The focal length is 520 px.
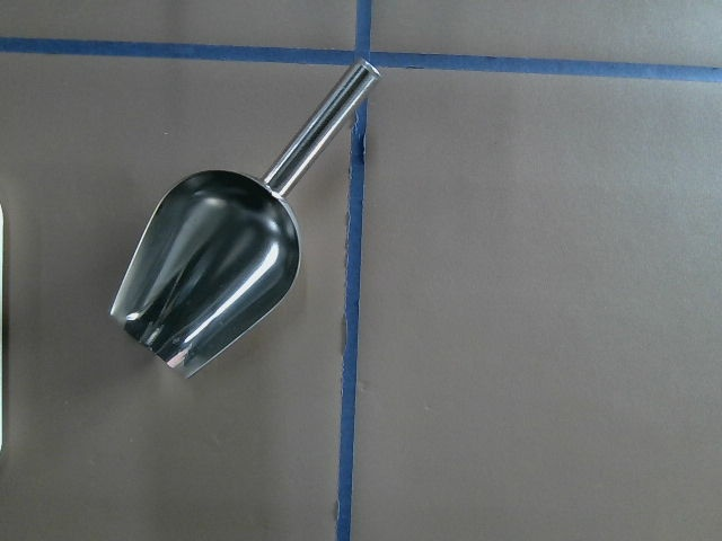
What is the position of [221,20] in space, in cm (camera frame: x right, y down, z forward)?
(-9.6, -17.0, 35.7)

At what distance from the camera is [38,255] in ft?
1.195

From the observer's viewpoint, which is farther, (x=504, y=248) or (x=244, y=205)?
(x=504, y=248)

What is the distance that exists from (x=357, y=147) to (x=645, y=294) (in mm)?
231

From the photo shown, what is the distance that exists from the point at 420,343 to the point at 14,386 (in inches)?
11.44

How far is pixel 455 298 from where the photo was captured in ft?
1.216

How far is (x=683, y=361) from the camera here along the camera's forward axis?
0.376 m

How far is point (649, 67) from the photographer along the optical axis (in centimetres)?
36.3

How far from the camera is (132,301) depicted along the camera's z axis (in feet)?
1.127

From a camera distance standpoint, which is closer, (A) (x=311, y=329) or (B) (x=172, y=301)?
(B) (x=172, y=301)

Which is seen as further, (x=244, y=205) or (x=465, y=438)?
(x=465, y=438)

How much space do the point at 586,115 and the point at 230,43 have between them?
251 mm

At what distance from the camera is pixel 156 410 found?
37.2 centimetres

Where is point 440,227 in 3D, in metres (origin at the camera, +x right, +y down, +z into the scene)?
(0.055, -0.029, 0.367)

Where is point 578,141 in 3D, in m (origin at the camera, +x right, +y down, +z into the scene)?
(0.151, -0.089, 0.365)

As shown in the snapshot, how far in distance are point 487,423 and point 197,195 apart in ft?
0.833

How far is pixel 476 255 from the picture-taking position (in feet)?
1.211

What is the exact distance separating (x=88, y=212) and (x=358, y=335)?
207mm

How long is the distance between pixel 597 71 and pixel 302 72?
0.204m

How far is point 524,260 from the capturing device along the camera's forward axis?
370 mm

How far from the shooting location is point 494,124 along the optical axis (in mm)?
364
